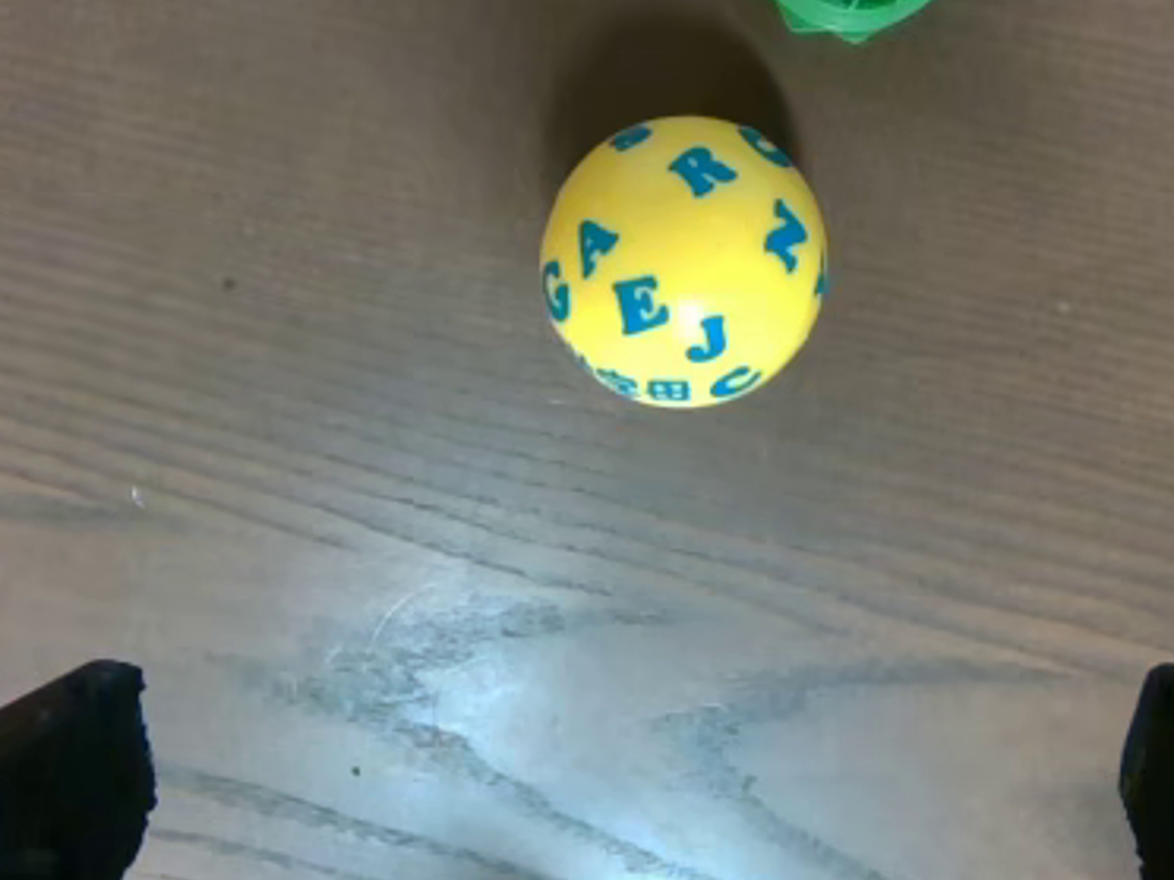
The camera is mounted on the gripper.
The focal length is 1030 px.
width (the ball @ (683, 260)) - 6 cm
